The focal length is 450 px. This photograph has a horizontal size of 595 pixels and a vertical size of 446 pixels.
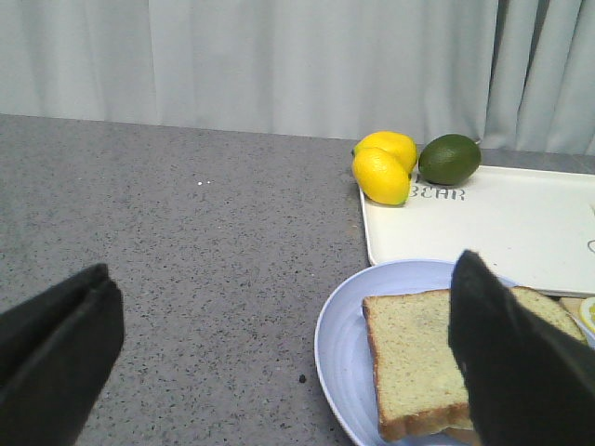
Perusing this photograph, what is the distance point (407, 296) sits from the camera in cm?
37.8

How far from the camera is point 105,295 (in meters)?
0.091

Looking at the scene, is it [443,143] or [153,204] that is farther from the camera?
[443,143]

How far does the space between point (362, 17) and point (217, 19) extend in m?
0.208

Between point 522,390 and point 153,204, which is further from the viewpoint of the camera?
point 153,204

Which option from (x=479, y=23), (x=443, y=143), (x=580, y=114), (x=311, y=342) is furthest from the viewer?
(x=580, y=114)

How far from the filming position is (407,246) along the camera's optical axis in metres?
0.500

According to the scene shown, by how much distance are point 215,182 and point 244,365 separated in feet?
0.960

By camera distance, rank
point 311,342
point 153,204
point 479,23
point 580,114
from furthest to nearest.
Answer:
point 580,114 → point 479,23 → point 153,204 → point 311,342

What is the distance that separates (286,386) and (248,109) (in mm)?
488

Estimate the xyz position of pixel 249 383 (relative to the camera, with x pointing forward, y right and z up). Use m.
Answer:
(0.339, -0.036, -0.134)

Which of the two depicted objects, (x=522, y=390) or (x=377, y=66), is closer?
(x=522, y=390)

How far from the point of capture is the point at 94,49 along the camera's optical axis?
68.0cm

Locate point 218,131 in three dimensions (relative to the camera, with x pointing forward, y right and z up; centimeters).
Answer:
(74.0, -12.9, 11.5)

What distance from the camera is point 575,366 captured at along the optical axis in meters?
0.070

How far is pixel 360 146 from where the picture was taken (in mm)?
604

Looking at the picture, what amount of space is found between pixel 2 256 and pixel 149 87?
1.165 ft

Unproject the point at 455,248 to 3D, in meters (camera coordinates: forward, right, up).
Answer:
(0.502, 0.172, -0.051)

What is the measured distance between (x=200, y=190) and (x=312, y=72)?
26.9 cm

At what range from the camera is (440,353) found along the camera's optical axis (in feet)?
1.099

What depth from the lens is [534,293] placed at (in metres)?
0.362

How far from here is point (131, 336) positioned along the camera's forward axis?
369mm

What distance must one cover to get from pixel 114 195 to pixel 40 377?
51.1 centimetres
